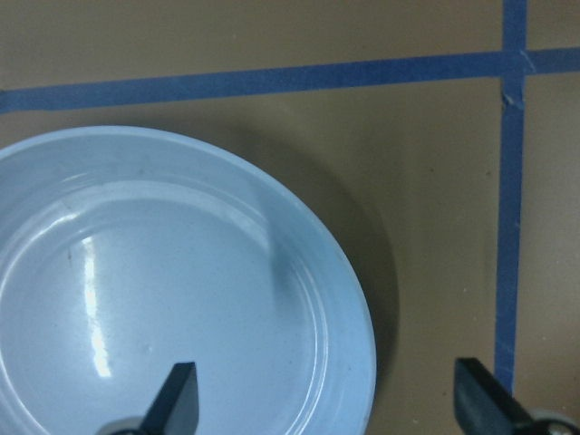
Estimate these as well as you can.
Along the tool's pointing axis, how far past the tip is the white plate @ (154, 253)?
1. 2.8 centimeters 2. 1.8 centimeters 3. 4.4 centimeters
1. 2.8 centimeters

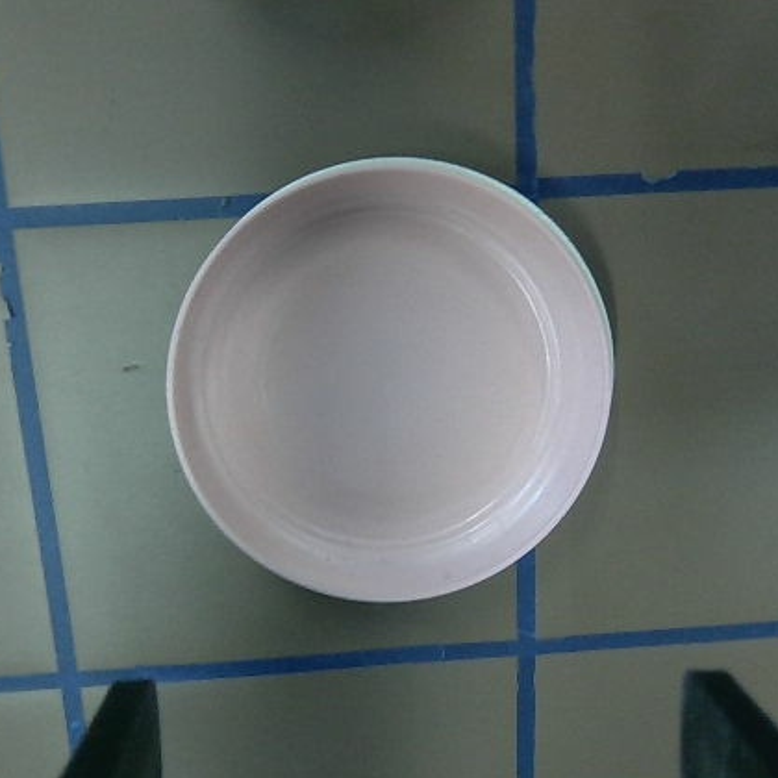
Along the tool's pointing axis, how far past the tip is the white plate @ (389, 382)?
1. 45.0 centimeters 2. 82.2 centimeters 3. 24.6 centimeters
3. 24.6 centimeters

